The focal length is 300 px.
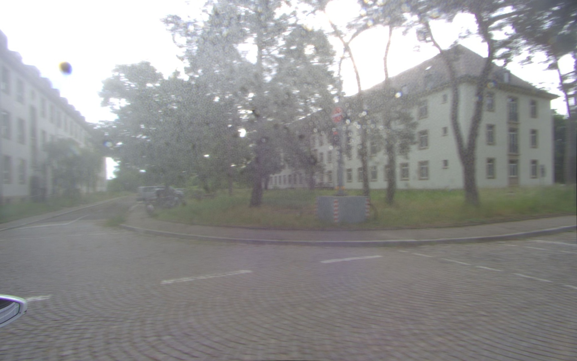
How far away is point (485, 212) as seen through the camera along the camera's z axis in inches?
460

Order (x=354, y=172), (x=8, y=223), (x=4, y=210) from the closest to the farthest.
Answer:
(x=8, y=223)
(x=4, y=210)
(x=354, y=172)

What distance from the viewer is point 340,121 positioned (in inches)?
427

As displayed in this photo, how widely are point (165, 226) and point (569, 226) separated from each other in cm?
1472

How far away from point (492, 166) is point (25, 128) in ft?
155

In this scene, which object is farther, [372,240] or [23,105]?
[23,105]

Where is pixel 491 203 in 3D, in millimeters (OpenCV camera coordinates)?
(9105, 747, 13241)

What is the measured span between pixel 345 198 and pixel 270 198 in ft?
37.6

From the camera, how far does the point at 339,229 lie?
979cm

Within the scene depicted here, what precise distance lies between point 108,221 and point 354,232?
39.7 ft

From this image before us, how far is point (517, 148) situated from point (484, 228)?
3187cm

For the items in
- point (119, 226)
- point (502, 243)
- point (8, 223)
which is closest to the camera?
point (502, 243)

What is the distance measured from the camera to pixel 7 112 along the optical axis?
23917 mm

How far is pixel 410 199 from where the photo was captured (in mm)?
21678

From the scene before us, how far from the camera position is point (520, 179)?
112ft

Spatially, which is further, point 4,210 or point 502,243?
point 4,210

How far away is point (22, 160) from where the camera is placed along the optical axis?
88.0 feet

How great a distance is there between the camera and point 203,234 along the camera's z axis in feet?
31.6

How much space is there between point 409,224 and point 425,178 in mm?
27612

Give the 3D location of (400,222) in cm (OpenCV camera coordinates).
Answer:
(401, 125, 1055)

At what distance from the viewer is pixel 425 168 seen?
1385 inches

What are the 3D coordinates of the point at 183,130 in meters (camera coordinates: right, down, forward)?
(-4.27, -2.18, 11.94)

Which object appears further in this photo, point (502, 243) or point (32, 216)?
point (32, 216)
